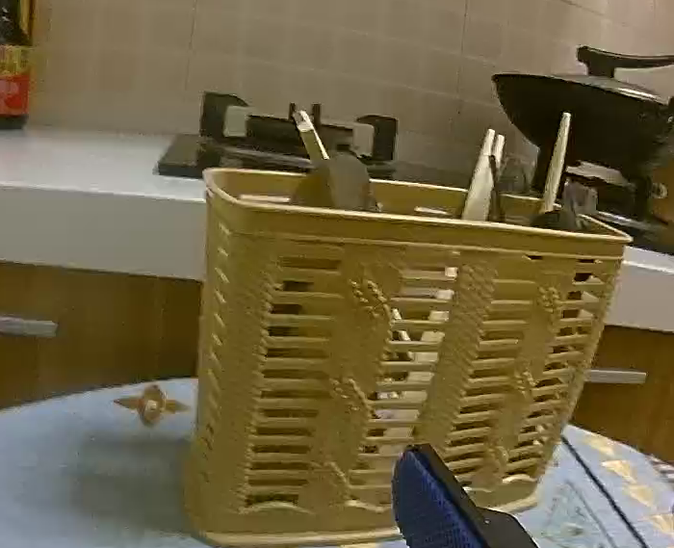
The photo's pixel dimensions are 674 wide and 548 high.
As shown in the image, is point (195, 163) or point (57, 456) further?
point (195, 163)

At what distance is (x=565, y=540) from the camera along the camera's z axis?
0.266 m

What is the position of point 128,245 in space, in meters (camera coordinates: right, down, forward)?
(-0.124, -0.018, 0.338)

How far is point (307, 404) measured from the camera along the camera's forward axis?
21.6cm

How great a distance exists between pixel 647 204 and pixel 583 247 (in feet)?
1.897

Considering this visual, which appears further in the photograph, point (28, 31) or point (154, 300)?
point (28, 31)

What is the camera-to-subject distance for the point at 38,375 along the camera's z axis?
35.8 centimetres

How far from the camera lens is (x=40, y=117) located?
32.36 inches

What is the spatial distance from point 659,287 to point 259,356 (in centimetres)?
37.8

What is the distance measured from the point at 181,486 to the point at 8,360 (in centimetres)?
17.9

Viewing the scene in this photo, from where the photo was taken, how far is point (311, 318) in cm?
20.4

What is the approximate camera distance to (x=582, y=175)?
0.783 metres

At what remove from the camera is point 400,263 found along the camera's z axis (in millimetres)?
205

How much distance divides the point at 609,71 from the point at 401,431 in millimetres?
725

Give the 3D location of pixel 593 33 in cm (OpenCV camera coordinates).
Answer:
(52.0, -44.9, 100.1)

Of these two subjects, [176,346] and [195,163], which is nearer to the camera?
[176,346]

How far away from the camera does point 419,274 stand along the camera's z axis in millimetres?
209

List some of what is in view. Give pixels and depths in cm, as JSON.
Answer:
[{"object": "basket", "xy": [397, 372], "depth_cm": 22.2}]
